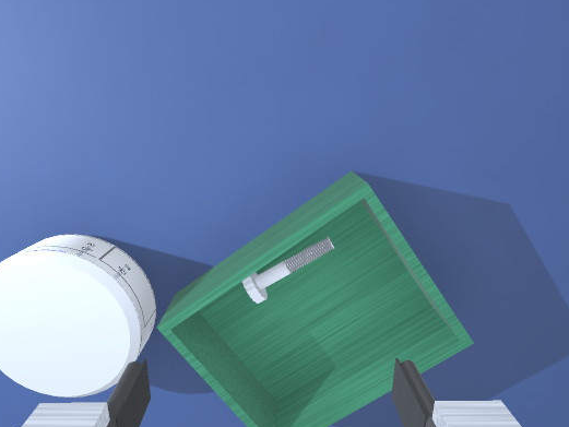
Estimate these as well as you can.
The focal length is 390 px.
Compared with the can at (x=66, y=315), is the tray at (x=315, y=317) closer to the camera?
no
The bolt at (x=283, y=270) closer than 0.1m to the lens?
no
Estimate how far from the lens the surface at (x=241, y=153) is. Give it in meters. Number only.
0.205
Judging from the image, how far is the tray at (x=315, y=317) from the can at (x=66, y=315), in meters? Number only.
0.132
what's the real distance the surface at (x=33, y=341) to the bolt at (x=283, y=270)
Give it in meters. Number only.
0.132
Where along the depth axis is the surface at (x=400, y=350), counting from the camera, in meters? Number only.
0.212
